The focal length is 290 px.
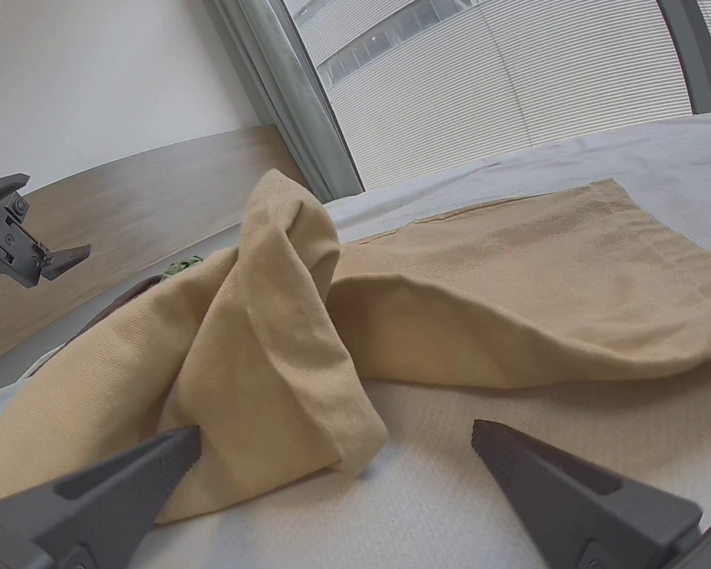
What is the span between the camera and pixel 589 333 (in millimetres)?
82

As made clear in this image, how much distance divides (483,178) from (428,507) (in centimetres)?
50.1

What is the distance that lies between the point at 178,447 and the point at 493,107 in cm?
115.6

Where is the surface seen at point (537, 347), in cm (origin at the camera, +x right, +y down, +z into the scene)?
(5.1, 1.7, 7.4)

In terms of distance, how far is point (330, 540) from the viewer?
62mm

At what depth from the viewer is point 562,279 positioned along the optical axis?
12.4 cm

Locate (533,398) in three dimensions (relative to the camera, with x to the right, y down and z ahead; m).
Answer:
(0.056, 0.035, 0.079)

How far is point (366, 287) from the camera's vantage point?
0.110 meters

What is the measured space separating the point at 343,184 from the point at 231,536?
1295mm

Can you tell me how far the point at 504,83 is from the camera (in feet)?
2.631

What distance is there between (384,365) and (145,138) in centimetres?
123.7

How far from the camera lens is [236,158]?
1104mm

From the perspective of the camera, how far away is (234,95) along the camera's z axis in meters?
1.165

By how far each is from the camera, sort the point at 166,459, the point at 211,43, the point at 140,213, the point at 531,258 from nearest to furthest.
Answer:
1. the point at 166,459
2. the point at 531,258
3. the point at 140,213
4. the point at 211,43

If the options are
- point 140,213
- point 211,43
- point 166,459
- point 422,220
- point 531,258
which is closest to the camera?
point 166,459

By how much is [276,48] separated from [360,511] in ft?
4.815

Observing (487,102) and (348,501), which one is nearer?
(348,501)

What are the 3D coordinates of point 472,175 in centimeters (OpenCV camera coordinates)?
(22.0, -20.3, 50.9)

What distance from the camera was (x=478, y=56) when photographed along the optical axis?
2.616 ft

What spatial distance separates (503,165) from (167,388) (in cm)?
61.1

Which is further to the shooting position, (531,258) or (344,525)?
(531,258)

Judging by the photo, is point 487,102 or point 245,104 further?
point 245,104

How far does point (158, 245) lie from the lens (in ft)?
2.767
